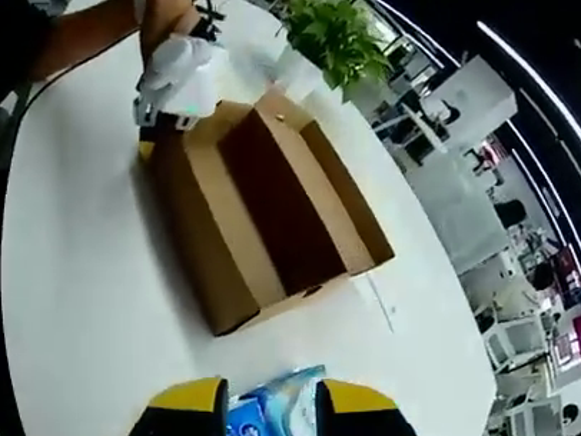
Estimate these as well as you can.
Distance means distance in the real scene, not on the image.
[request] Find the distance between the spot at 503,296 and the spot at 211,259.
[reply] 246.7 centimetres
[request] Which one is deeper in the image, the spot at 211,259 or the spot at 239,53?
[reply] The spot at 239,53
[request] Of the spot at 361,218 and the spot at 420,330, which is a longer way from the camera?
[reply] The spot at 420,330
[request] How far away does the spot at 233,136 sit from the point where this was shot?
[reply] 47.2 centimetres
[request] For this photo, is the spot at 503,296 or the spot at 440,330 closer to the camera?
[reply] The spot at 440,330
